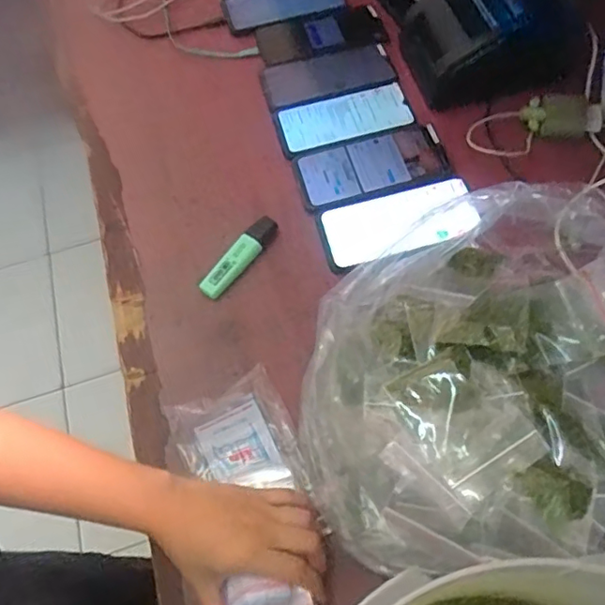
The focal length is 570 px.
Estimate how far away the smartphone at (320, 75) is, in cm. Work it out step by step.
Edges: (263, 91), (388, 60)
Physical size parallel to the image plane ~ 16.4 cm
Apparent size = sqrt((388 - 263)**2 + (91 - 60)**2) = 129 px
Distance = focal length * physical size / apparent size = 570 * 16.4 / 129 = 72.5 cm
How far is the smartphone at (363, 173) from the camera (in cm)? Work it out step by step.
Edges: (300, 184), (442, 147)
Physical size parallel to the image plane ~ 16.8 cm
Apparent size = sqrt((442 - 300)**2 + (184 - 147)**2) = 147 px
Distance = focal length * physical size / apparent size = 570 * 16.8 / 147 = 65.1 cm
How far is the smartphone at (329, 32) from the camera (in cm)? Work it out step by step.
Edges: (256, 46), (381, 21)
Physical size parallel to the image plane ~ 17.0 cm
Apparent size = sqrt((381 - 256)**2 + (46 - 21)**2) = 127 px
Distance = focal length * physical size / apparent size = 570 * 17.0 / 127 = 76.3 cm
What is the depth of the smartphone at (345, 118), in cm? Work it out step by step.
Edges: (280, 133), (405, 100)
Physical size parallel to the image plane ~ 15.7 cm
Apparent size = sqrt((405 - 280)**2 + (133 - 100)**2) = 129 px
Distance = focal length * physical size / apparent size = 570 * 15.7 / 129 = 69.4 cm
